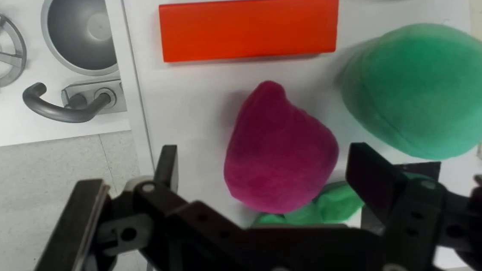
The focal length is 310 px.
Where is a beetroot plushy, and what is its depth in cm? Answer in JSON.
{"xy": [280, 153], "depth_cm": 15.5}
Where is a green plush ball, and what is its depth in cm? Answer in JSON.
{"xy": [418, 93], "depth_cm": 13.4}
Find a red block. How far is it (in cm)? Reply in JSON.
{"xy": [249, 28], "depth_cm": 16.4}
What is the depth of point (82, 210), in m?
0.100
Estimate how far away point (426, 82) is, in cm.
13.3
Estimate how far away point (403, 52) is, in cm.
13.8
